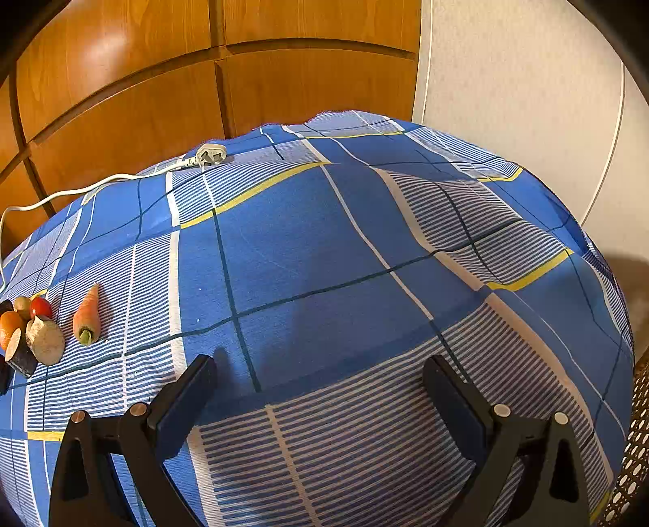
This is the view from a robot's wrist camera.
Give the 3D distance separating the spot at pixel x=460, y=320 and the spot at pixel x=467, y=292. Use a full sentence. -> The 3D distance between the spot at pixel x=460, y=320 and the spot at pixel x=467, y=292 comes to 2.1 cm.
Is the spot at pixel x=237, y=199 nearer to the point the photo was taken from than the spot at pixel x=236, y=399? -> no
Is the spot at pixel x=442, y=358 in front of the spot at pixel x=467, y=292, as seen from the camera? -> yes
The spot at pixel x=460, y=320 closer than 20 cm to the lens? -> yes
Between the spot at pixel x=237, y=199 and the spot at pixel x=236, y=399, how far is it? Use a full sentence. -> From the spot at pixel x=236, y=399 to the spot at pixel x=237, y=199 it is 15.4 cm.
